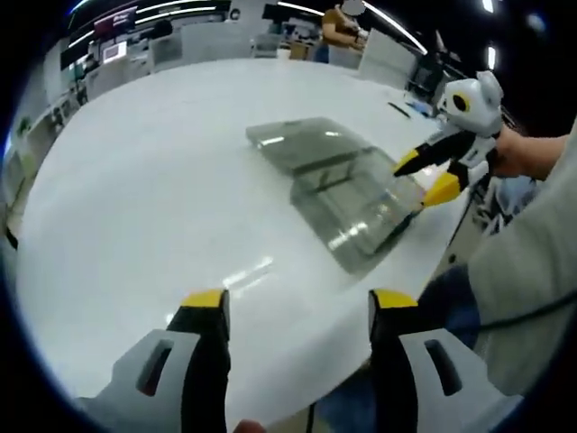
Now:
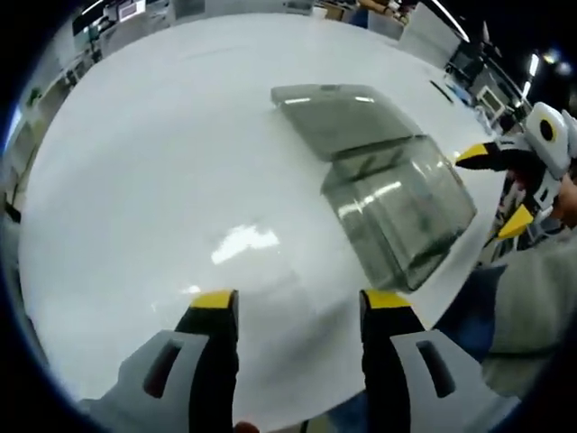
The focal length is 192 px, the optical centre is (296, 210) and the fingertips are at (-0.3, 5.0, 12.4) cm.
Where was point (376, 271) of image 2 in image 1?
[348, 261]
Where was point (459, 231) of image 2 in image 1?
[412, 213]
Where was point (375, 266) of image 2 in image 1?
[347, 258]
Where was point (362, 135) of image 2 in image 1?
[317, 154]
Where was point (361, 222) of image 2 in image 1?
[327, 224]
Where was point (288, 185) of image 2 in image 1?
[264, 202]
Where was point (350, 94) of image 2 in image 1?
[310, 126]
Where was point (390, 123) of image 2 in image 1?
[345, 144]
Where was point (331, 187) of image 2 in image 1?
[298, 199]
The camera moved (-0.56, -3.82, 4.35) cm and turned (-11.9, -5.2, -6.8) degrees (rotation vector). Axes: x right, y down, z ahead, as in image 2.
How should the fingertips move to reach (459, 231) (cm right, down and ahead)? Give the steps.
Same point in image 1: (412, 213)
Lens distortion: too large to triangulate
Depth by eye ≈ 14.2 cm
Right of the camera ≈ 16.5 cm
Down from the camera ≈ 2.1 cm
From the fingertips = (right, down, depth) - fingertips = (16.5, 2.1, 14.2) - (-0.3, 5.0, 12.4) = (16.8, -2.9, 1.8) cm
Between the fingers? no
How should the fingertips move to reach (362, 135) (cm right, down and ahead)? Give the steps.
Same point in image 1: (317, 154)
Lens distortion: too large to triangulate
Depth by eye ≈ 20.5 cm
Right of the camera ≈ 7.8 cm
Down from the camera ≈ -8.8 cm
From the fingertips = (right, down, depth) - fingertips = (7.8, -8.8, 20.5) - (-0.3, 5.0, 12.4) = (8.1, -13.8, 8.1) cm
Between the fingers? no
